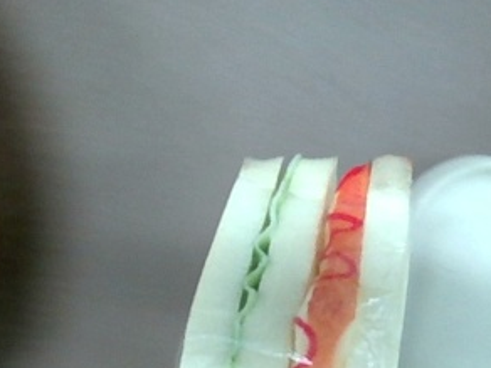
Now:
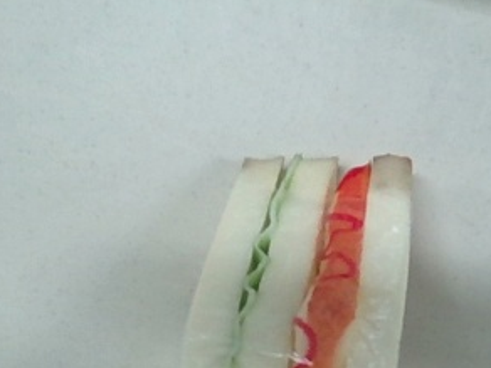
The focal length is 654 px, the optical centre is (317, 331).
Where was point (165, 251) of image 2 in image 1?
out of view
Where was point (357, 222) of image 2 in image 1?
moved
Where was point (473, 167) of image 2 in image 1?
out of view
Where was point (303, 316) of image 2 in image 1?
moved
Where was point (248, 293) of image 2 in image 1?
moved
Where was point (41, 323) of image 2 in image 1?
out of view
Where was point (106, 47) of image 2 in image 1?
out of view
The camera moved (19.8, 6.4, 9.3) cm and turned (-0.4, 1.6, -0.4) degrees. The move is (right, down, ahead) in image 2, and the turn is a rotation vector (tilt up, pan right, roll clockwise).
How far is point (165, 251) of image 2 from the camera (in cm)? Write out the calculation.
In image 1: out of view, so can't triangulate
Estimated depth ≈ 20.3 cm
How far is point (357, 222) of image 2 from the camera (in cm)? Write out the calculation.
In image 1: it moved, so can't triangulate
Estimated depth ≈ 15.1 cm
